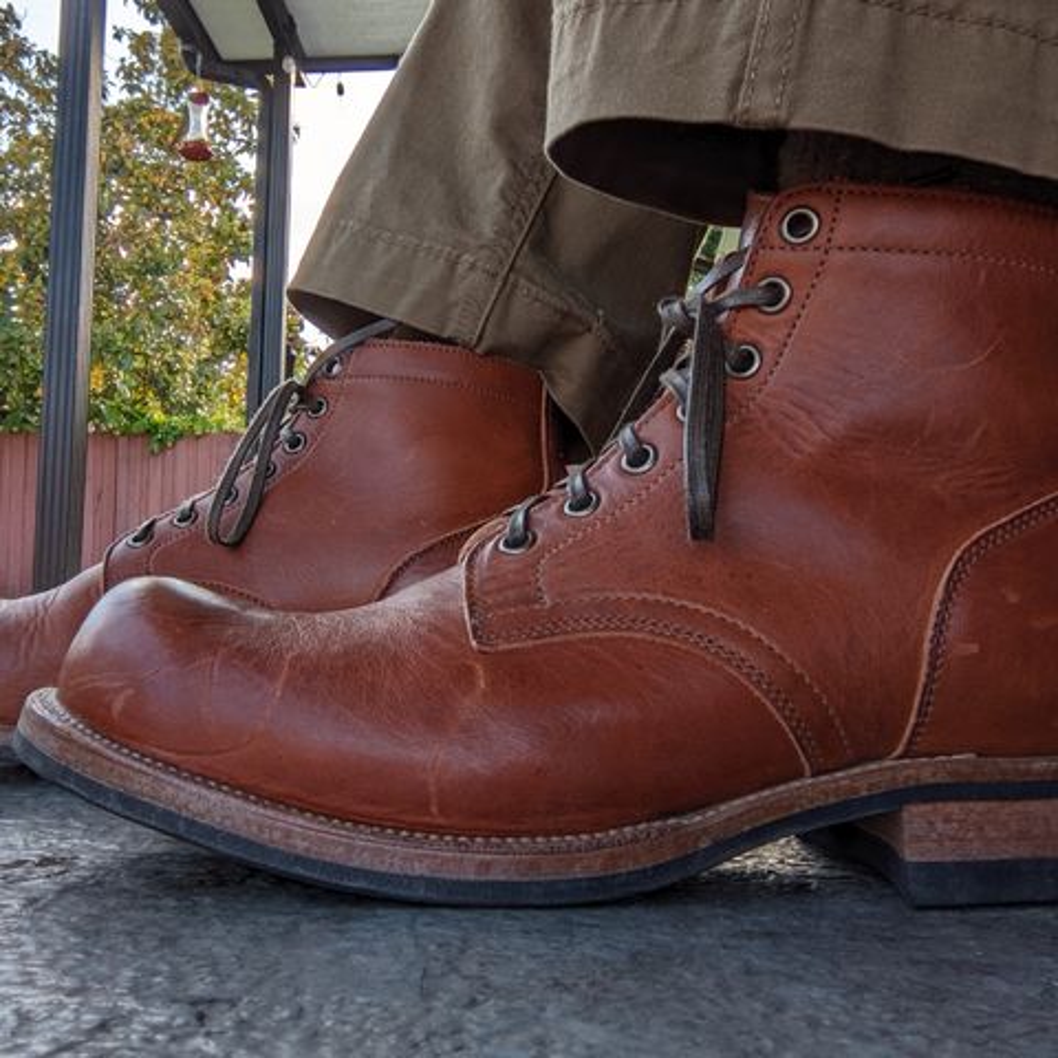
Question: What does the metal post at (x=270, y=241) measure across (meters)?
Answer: About 0.07 meters across.

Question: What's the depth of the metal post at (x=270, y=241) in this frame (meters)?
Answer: Approximately 4.49 meters.

